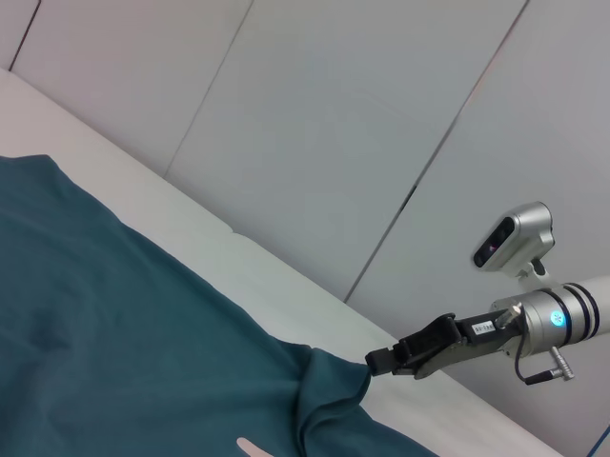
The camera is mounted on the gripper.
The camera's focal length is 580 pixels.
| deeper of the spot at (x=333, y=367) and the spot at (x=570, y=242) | spot at (x=570, y=242) |
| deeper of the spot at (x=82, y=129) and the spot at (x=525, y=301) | spot at (x=82, y=129) |
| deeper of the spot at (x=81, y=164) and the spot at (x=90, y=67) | spot at (x=90, y=67) |
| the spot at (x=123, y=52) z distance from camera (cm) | 104.1 |
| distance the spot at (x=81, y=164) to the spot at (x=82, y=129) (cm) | 21.2 |
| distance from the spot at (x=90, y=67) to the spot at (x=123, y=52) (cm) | 7.5 |
